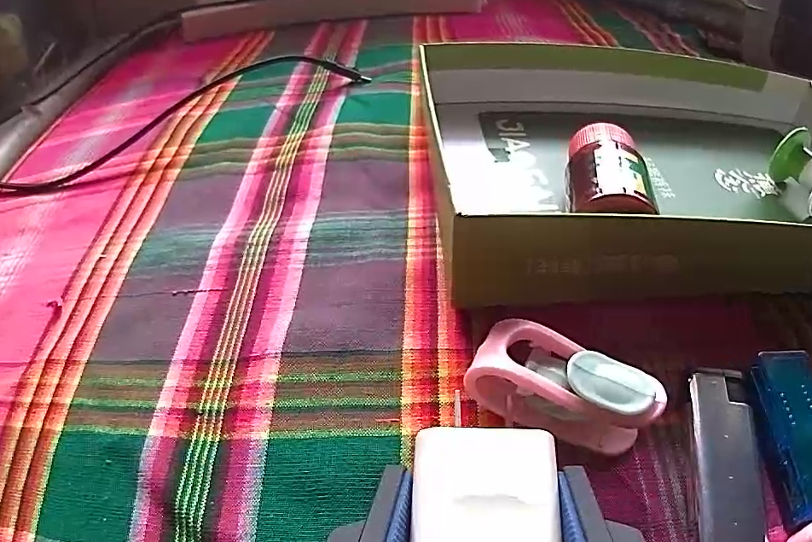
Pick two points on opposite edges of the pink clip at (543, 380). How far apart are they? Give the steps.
Actual size ≈ 4.5 cm
Edge pixels: (477, 351), (644, 426)
Apparent size = √((644 − 477)² + (426 − 351)²) = 183 px
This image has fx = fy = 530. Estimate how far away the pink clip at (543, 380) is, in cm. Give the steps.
Distance = focal length × actual size ÷ apparent size = 530 × 4.5 ÷ 183 = 13.0 cm
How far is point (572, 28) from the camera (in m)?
0.368
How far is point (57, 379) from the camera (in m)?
0.139
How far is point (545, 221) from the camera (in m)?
0.139
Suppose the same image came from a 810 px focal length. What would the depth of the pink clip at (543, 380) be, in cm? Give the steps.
Distance = focal length × actual size ÷ apparent size = 810 × 4.5 ÷ 183 = 19.9 cm
